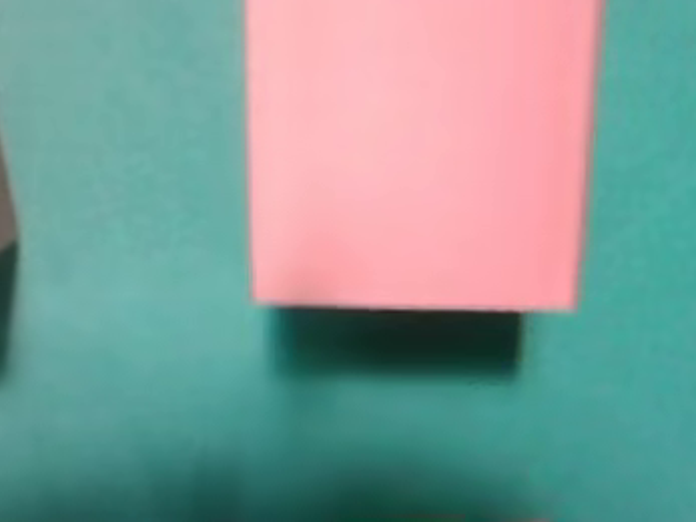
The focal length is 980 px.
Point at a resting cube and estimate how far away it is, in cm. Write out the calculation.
Location: (422, 75)
Edges: (249, 119), (589, 136)
Size in pixels = sqrt((589 - 249)**2 + (136 - 119)**2) = 340 px
Physical size ~ 3.0 cm
Depth = focal length * physical size / size in pixels = 980 * 3.0 / 340 = 8.6 cm
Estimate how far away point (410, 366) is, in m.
0.124
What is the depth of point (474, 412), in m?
0.127
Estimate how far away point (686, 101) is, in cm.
11.6
